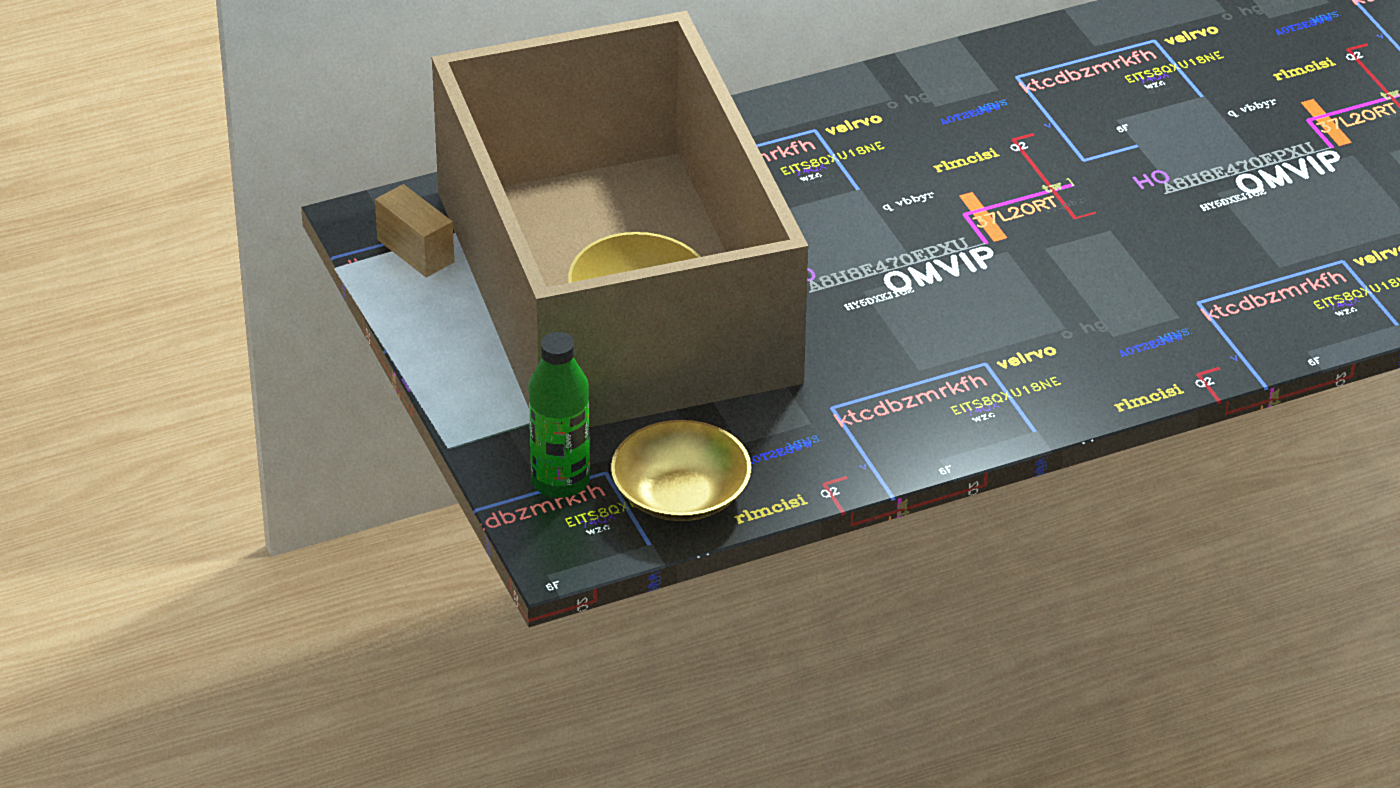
Prompt: What depth does the camera see the bowl at column 681, row 469 at?
Response: roughly 374 centimetres

Prompt: Which one is more in the foreground, the bottle at column 559, row 420 or the surface at column 1229, row 482?
Response: the bottle at column 559, row 420

Prompt: The block at column 414, row 230: less than 220 centimetres from camera?
Response: nope

Prompt: Is the surface at column 699, row 145 less than 190 centimetres from the camera?
Response: nope

Prompt: So how far away from us is the surface at column 362, row 212 in this picture?
Response: roughly 402 centimetres

Prompt: Now find how far the bottle at column 559, row 420 is from the block at column 414, row 230.
Response: roughly 36 centimetres

Prompt: Which object, the surface at column 716, row 182 or the surface at column 176, row 419, has more distance to the camera?
Response: the surface at column 176, row 419

Prompt: Tell me the distance from the camera to the surface at column 516, row 49.
Response: roughly 394 centimetres

